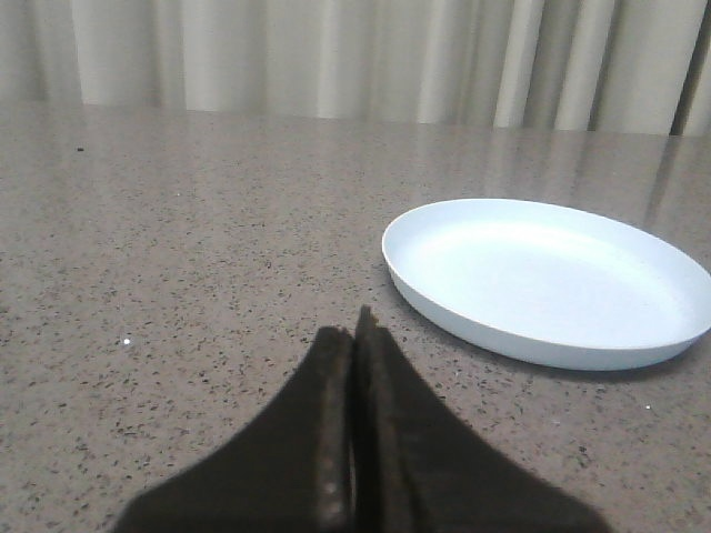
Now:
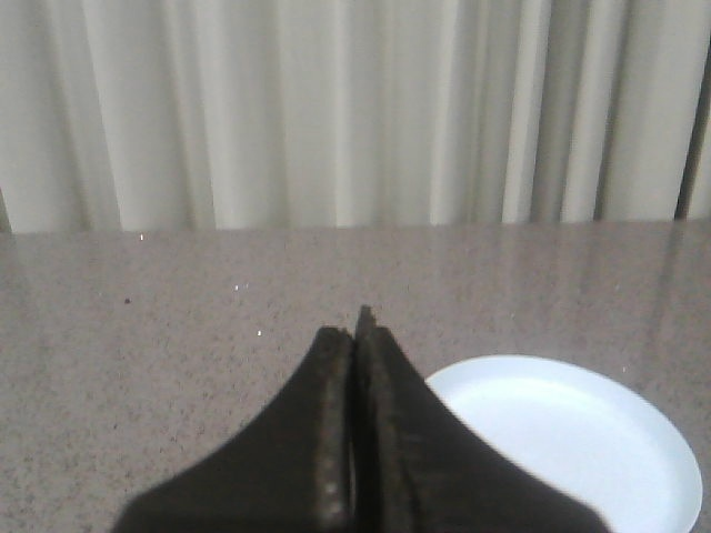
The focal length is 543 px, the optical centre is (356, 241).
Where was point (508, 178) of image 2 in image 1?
[503, 78]
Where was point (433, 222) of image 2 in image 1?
[421, 120]
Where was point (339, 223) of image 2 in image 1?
[321, 113]
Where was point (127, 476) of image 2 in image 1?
[61, 273]
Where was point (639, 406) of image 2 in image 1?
[645, 241]
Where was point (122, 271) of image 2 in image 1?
[78, 131]
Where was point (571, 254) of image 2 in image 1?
[566, 150]
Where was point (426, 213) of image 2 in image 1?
[414, 112]
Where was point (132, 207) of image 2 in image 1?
[95, 78]
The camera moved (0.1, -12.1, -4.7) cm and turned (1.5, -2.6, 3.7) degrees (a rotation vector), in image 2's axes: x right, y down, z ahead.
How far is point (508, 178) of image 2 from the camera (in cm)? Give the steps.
In image 1: (503, 78)
Lens distortion: small
Corrected for the turn = (503, 78) rotated by (-1.5, 2.6, -3.7) degrees = (518, 81)
Disparity in y = 81 - 178 = -97 px
Pixels from centre = 81 - 241 = -160 px
Depth = (focal length · move down - pixels from centre · move ahead) / disparity = (543 · (-12.1) - (-160) · (-4.7)) / (-97) = (-6570.3 - 752) / (-97) = -7322.3 / (-97) = 75.5 cm
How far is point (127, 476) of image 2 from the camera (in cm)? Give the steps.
In image 1: (61, 273)
Lens distortion: small
Corrected for the turn = (61, 273) rotated by (-1.5, 2.6, -3.7) degrees = (95, 304)
Disparity in y = 304 - 476 = -172 px
Pixels from centre = 304 - 241 = 63 px
Depth = (focal length · move down - pixels from centre · move ahead) / disparity = (543 · (-12.1) - 63 · (-4.7)) / (-172) = (-6570.3 - (-296.1)) / (-172) = -6274.2 / (-172) = 36.5 cm
